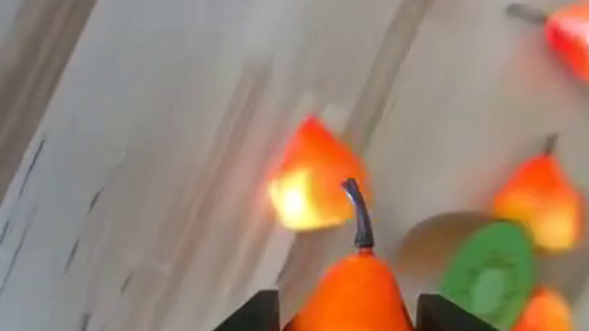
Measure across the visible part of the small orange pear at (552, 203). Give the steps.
True size: about 3.1 cm
Edges: (518, 169), (583, 234)
Size in pixels = sqrt((583 - 518)^2 + (234 - 169)^2) = 92 px
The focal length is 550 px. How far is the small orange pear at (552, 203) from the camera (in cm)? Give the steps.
Depth = focal length * true size / size in pixels = 550 * 3.1 / 92 = 18.5 cm
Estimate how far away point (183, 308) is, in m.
0.18
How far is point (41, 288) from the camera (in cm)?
16.4
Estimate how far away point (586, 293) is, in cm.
22.1
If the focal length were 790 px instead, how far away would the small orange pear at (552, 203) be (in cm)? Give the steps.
Depth = focal length * true size / size in pixels = 790 * 3.1 / 92 = 26.6 cm
